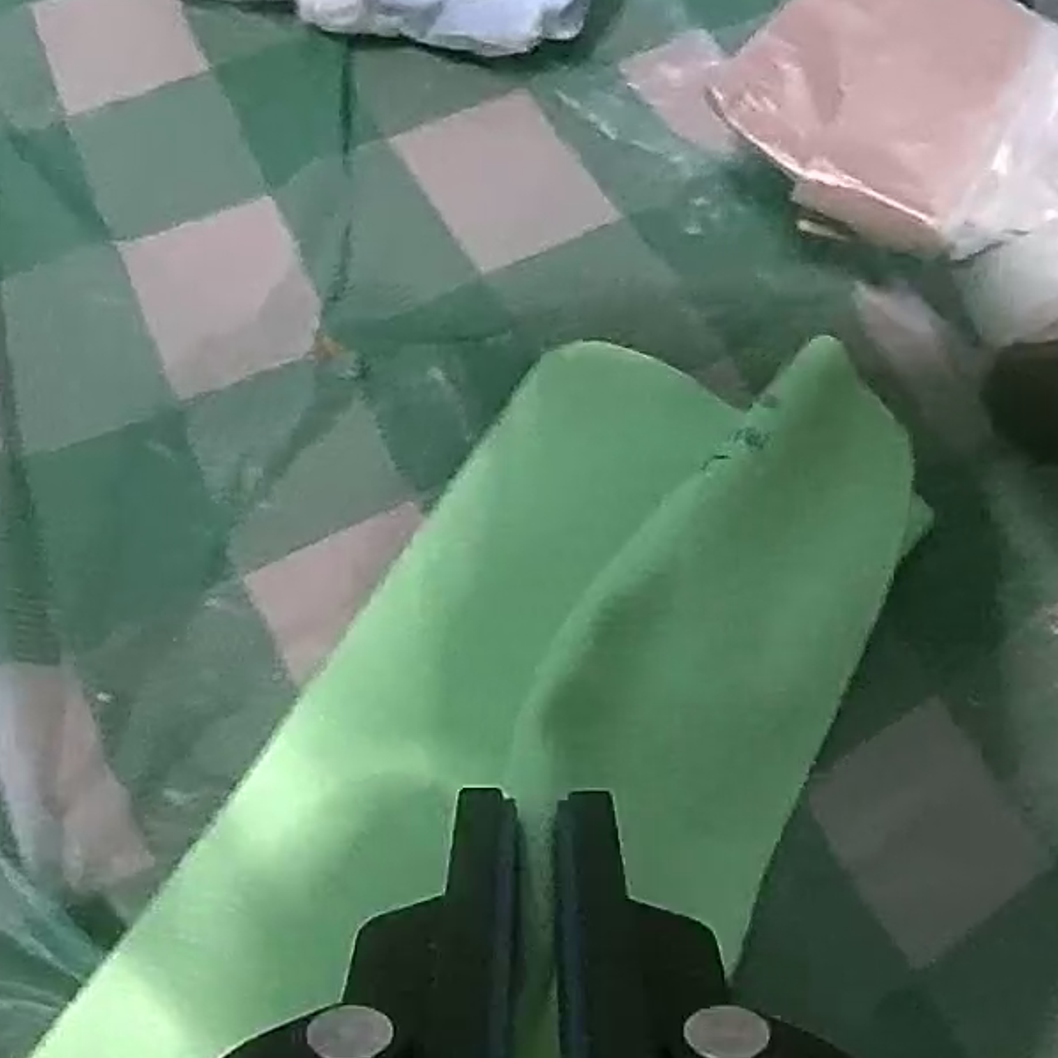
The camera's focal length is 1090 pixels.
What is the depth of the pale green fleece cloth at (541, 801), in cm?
15.2
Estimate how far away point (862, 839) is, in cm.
15.6
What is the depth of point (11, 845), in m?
0.129
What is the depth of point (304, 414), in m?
0.170
